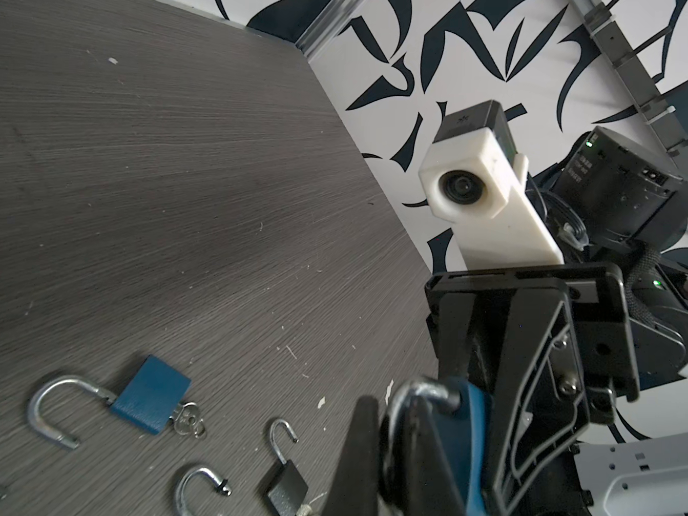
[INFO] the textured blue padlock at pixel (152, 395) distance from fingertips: 22 centimeters
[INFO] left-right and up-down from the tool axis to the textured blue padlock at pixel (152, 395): 16 centimeters to the left, 12 centimeters down
